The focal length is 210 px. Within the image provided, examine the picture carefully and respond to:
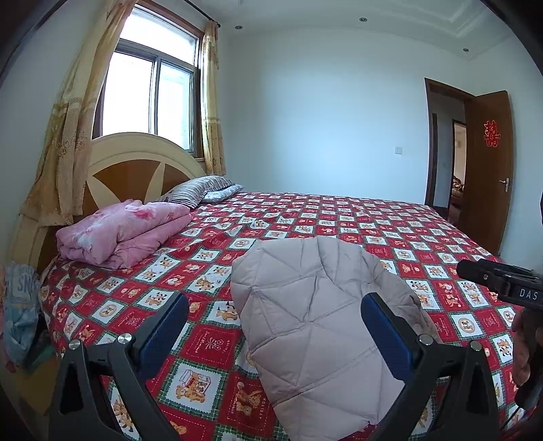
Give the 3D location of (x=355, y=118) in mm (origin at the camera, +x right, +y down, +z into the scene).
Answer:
(960, -1346, 2051)

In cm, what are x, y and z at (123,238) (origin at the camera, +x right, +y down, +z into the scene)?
(-51.6, 1.9, 57.9)

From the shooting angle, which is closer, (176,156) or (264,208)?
(264,208)

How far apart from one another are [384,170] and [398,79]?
125.9 cm

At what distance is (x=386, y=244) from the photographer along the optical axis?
0.709m

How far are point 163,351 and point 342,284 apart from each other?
0.282 m

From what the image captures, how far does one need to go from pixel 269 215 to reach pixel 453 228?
3.565 feet

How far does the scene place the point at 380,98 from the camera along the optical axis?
186.2 cm

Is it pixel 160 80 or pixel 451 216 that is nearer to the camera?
pixel 160 80

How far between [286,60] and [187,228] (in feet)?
7.917

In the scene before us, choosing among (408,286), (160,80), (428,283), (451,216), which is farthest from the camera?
(451,216)

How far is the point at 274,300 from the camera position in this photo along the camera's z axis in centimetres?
29.2

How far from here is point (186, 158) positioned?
1606mm

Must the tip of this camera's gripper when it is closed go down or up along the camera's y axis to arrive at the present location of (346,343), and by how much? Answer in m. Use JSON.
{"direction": "down", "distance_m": 0.099}

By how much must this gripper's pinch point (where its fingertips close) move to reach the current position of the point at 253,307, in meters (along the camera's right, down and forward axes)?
(-0.030, 0.074, 0.162)

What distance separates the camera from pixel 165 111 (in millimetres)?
1456

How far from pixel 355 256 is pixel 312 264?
0.074 metres

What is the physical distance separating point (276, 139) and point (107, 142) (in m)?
1.927

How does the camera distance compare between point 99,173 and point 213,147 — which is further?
point 213,147

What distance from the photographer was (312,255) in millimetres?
346

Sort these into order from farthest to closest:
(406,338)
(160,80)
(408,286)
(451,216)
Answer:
1. (451,216)
2. (160,80)
3. (408,286)
4. (406,338)

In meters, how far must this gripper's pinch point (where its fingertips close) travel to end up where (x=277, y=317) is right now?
0.161

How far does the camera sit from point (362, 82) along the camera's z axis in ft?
6.044

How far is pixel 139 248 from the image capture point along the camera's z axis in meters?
0.615

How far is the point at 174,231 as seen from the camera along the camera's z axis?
2.717ft

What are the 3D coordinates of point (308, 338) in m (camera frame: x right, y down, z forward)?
(0.043, 0.130, 0.233)

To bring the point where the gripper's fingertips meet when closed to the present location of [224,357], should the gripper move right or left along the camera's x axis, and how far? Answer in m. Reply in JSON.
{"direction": "left", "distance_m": 0.084}
